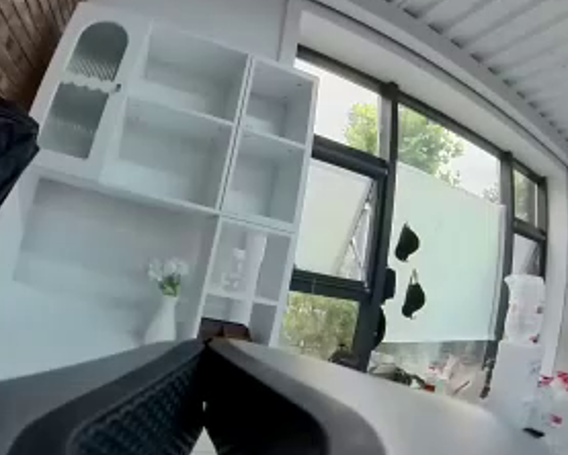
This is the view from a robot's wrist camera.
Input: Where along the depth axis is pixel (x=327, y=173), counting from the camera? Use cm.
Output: 197.7cm.
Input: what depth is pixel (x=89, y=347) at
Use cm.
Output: 100.5cm.
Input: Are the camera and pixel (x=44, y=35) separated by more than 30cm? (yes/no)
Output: Yes.
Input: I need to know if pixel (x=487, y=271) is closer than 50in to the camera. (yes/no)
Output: No.
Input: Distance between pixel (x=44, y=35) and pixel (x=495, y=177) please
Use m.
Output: 3.516m.
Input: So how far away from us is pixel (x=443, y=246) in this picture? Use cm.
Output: 236.8cm.
